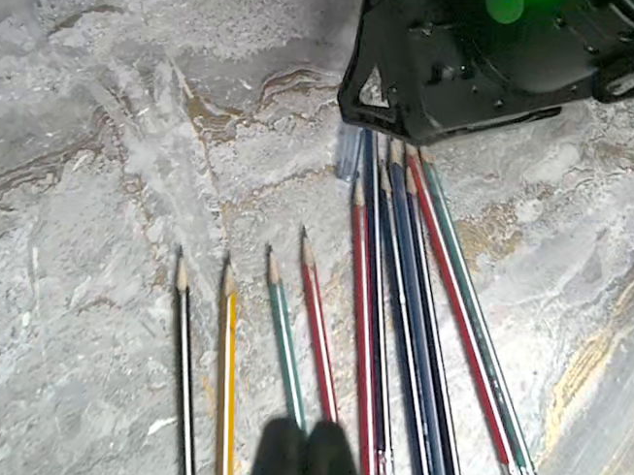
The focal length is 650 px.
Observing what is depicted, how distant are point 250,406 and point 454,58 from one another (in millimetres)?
192

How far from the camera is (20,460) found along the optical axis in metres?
0.316

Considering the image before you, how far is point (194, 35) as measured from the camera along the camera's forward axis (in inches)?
13.30

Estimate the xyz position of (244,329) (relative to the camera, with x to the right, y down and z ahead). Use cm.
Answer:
(-3.7, 3.9, 33.8)

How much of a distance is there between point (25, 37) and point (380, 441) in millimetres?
261

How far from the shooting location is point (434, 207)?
356 mm

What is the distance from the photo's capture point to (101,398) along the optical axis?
1.062 feet

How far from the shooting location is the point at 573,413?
370 mm

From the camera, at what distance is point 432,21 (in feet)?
0.739

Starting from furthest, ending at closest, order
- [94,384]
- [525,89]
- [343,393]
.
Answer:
1. [343,393]
2. [94,384]
3. [525,89]

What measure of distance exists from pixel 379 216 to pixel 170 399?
0.133 m

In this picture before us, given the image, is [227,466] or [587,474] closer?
[227,466]

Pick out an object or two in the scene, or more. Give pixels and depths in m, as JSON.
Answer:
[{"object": "pencils", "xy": [416, 351], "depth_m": 0.350}]

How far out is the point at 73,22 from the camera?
32.6cm

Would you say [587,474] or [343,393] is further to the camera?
[587,474]

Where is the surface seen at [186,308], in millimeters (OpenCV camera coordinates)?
(-63, 29, 328)

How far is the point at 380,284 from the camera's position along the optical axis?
1.149ft

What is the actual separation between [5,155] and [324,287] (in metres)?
0.171
